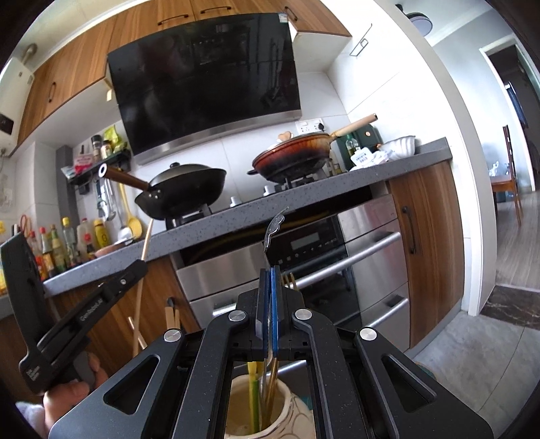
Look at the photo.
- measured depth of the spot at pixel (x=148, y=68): 61 cm
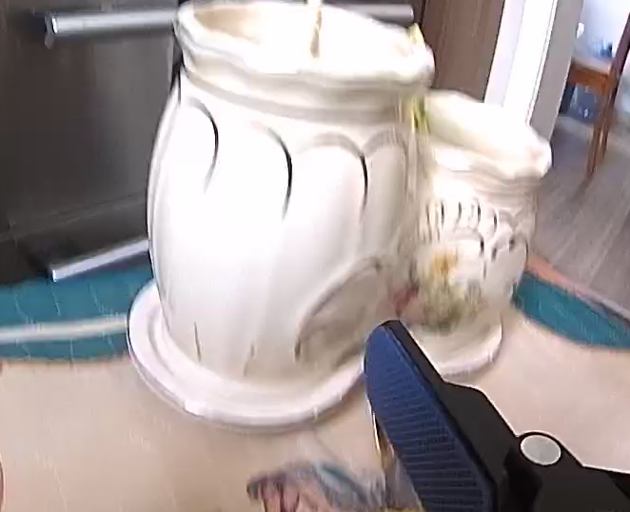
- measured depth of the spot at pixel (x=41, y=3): 36 cm
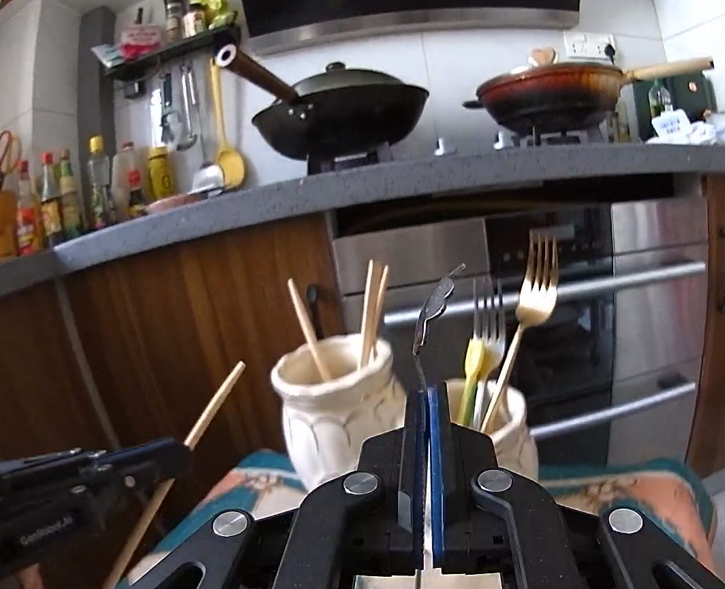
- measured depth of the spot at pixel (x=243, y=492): 37 cm
